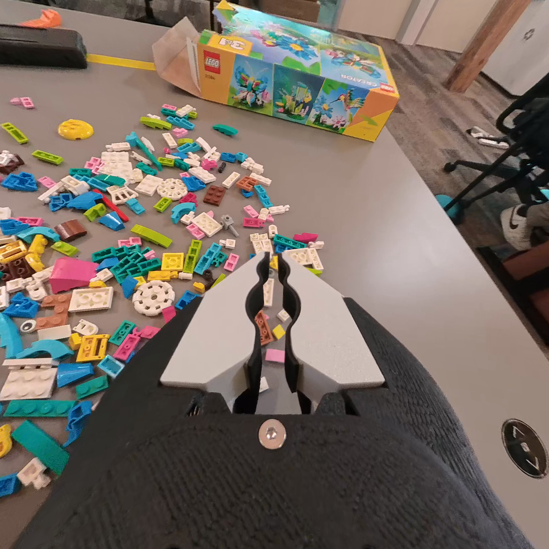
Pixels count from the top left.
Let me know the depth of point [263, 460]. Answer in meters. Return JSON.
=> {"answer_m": 0.046}
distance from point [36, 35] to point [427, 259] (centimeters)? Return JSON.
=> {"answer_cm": 55.0}
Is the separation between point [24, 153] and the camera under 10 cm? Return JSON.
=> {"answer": false}
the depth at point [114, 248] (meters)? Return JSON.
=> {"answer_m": 0.185}
